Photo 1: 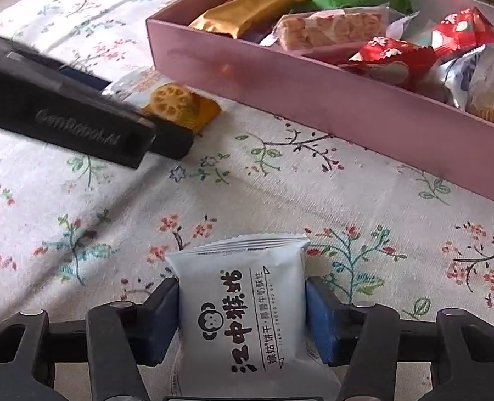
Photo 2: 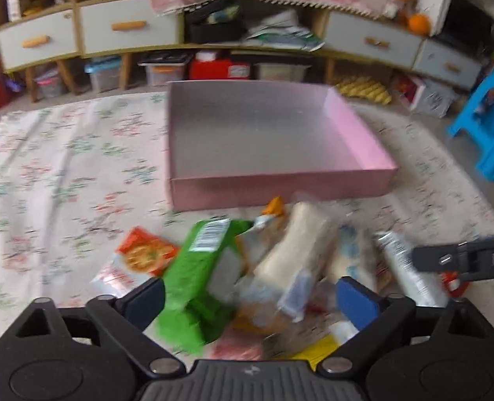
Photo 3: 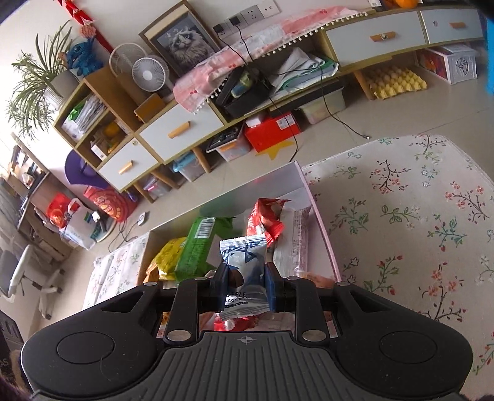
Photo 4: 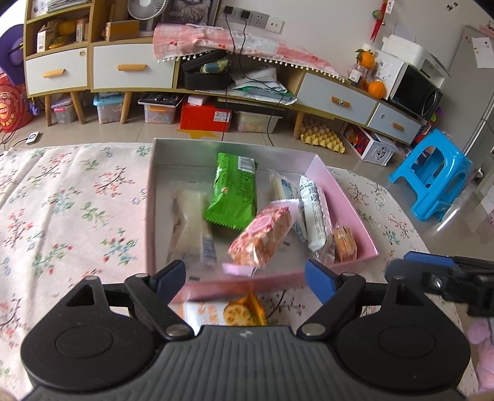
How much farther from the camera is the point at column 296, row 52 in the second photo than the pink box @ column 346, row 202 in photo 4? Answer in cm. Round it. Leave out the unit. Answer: 74
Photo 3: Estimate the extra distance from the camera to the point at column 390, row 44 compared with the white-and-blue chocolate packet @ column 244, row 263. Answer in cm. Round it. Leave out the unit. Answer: 49
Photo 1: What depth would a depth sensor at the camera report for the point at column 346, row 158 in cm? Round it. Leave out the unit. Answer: 23
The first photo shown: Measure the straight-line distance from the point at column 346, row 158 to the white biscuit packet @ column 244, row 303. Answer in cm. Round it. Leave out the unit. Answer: 13
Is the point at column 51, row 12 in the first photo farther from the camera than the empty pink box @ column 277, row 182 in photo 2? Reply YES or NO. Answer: YES.
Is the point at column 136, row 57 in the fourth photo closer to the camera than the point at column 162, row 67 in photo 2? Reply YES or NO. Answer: YES.
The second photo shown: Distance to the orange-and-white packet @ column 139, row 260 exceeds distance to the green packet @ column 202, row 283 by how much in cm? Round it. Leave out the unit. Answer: 4
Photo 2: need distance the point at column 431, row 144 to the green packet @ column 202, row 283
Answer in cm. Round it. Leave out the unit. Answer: 48
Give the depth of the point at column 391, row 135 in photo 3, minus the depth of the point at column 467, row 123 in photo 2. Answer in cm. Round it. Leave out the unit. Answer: -37
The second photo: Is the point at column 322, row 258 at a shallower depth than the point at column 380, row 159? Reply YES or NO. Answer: YES.
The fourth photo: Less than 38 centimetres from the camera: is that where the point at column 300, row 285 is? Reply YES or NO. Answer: YES.
